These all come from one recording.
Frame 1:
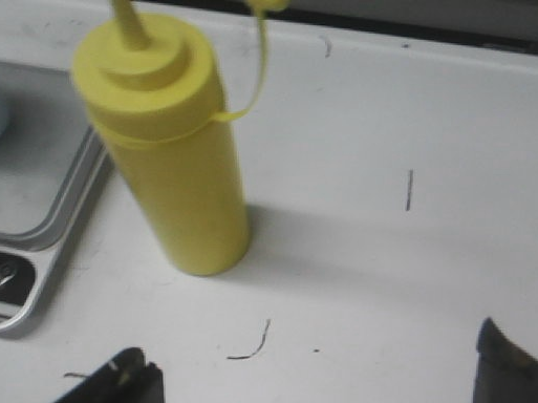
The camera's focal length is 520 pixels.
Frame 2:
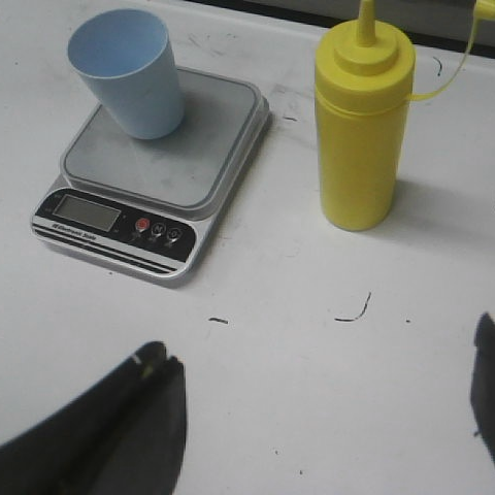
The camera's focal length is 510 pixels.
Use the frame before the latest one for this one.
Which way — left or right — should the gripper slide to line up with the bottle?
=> left
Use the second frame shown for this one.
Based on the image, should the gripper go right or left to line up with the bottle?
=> right
